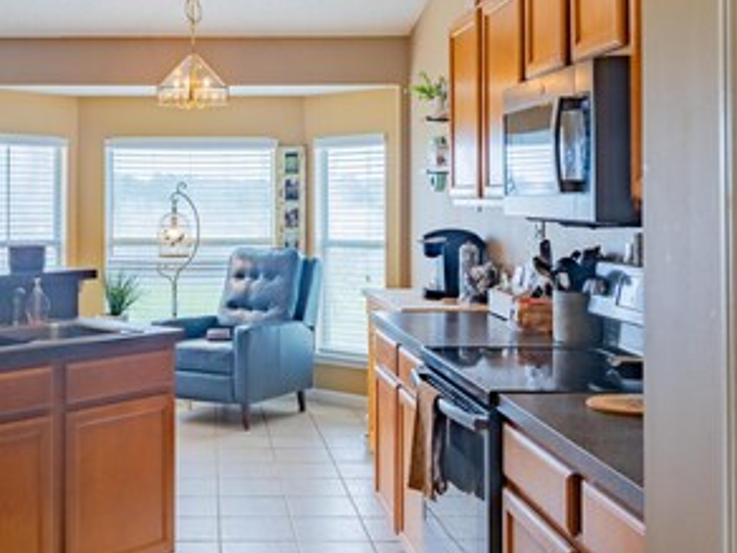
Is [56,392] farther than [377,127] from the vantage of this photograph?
No

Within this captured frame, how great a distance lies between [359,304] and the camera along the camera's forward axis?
21.1ft

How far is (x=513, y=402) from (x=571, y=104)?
791 mm

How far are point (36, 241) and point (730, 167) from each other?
221 inches

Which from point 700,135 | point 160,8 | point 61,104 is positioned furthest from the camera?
point 61,104

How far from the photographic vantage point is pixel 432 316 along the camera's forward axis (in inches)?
146

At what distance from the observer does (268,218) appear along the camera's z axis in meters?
6.77

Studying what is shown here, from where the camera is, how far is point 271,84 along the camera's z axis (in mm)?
5903

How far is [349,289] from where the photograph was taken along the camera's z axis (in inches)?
256

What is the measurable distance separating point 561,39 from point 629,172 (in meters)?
0.51

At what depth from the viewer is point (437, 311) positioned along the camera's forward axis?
390 cm

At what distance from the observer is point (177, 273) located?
6.70 metres

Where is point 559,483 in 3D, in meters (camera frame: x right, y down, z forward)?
(0.36, 0.40, 1.91)

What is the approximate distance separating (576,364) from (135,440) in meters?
1.48

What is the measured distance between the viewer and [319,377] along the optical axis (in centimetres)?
654

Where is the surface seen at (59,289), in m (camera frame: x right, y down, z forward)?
(-1.26, 0.06, 3.59)

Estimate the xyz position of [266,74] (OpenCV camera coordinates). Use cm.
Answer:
(-67, -132, 587)

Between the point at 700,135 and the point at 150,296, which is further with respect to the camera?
the point at 150,296

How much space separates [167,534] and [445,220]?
7.94 feet

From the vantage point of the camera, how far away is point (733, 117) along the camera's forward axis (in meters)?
1.16

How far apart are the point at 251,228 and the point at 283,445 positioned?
205cm

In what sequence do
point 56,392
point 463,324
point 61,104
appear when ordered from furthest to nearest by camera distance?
point 61,104
point 463,324
point 56,392

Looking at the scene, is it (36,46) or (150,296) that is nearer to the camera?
(36,46)
